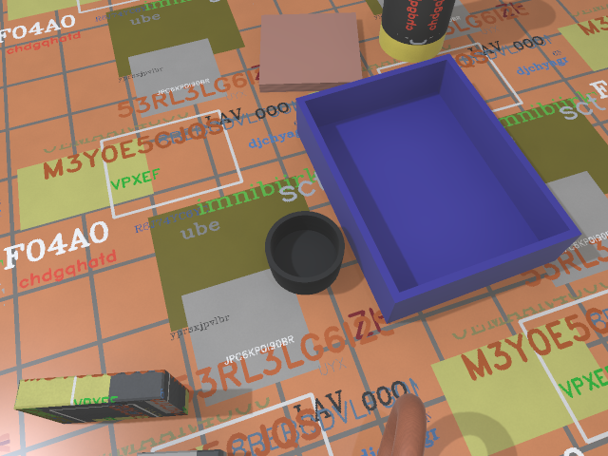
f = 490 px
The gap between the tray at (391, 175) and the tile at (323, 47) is 1.9 cm.
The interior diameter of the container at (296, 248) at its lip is 3.6 cm.
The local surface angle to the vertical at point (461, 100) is 0°.
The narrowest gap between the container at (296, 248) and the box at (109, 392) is 6.8 cm.
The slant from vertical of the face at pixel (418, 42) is 1°.
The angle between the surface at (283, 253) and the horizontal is 0°.
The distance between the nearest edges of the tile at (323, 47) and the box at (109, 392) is 19.5 cm.
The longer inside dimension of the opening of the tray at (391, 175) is 12.6 cm.
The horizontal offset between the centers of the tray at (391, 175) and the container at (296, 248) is 7.9 cm.
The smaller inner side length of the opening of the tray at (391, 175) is 9.3 cm.
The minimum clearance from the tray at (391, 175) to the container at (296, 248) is 0.6 cm.
